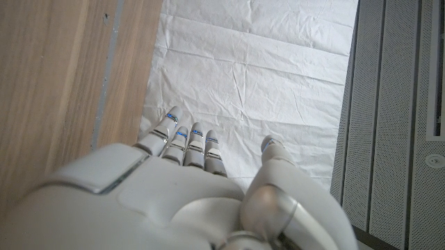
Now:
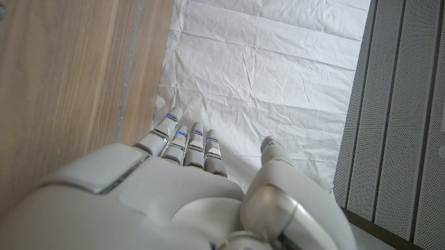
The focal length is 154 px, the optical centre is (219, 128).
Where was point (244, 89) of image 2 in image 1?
[235, 107]
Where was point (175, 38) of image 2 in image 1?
[161, 55]
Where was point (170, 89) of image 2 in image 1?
[155, 110]
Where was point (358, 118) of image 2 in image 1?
[347, 127]
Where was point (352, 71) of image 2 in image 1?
[342, 85]
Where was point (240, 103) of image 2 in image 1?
[231, 121]
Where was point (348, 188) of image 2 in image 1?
[341, 197]
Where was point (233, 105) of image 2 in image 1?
[225, 124]
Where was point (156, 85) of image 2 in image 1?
[141, 106]
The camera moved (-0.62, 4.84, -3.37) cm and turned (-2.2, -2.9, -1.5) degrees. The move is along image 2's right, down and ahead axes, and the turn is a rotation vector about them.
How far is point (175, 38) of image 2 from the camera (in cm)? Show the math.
In image 1: (161, 55)
Lens distortion: small, but non-square pixels can throw off triangulation
Depth ≈ 56.7 cm
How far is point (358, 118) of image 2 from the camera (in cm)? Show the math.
In image 1: (347, 127)
Lens distortion: small
With the camera's turn undone = (347, 127) rotated by (2.2, 2.9, 1.5) degrees = (361, 125)
Disparity in y = 125 − 118 = 7 px, too small to triangulate
Depth ≈ 133.9 cm
